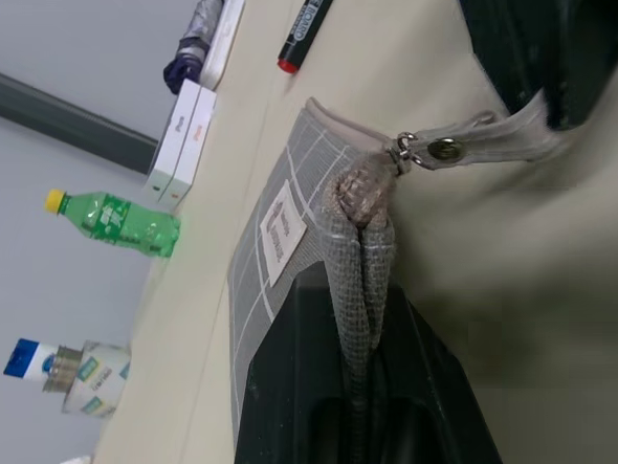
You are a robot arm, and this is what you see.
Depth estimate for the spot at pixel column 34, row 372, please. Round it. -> 0.47 m
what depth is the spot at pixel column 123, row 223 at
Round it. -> 0.48 m
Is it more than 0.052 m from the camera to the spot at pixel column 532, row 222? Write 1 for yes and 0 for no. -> 1
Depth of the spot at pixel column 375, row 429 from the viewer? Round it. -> 0.06 m
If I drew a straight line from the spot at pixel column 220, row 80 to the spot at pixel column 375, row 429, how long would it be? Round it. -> 0.65 m
